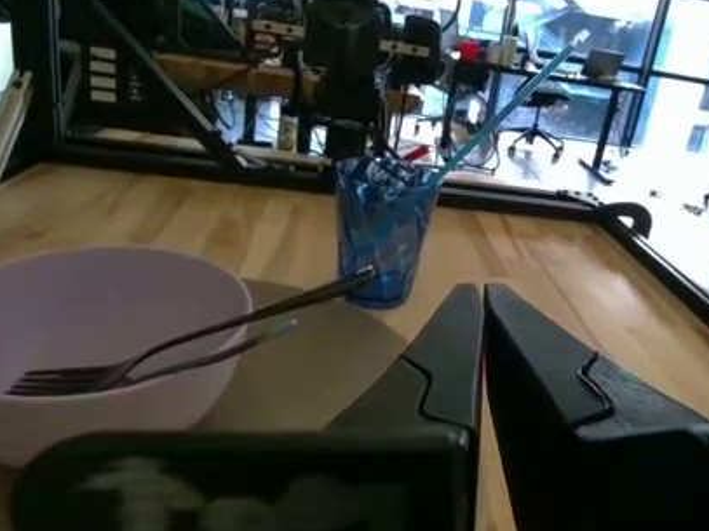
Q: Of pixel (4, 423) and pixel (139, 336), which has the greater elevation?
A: pixel (4, 423)
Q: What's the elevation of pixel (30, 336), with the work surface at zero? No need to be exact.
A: 4 cm
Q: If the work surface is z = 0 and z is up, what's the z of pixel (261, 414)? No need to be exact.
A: 0 cm
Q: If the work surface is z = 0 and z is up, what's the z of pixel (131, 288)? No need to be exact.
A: 5 cm
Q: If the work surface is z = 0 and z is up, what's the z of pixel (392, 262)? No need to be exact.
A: 5 cm
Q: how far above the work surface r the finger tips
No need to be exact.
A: 19 cm
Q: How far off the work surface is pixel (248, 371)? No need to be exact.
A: 0 cm
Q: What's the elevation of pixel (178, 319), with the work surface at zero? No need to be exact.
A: 4 cm
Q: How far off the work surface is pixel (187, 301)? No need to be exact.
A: 5 cm
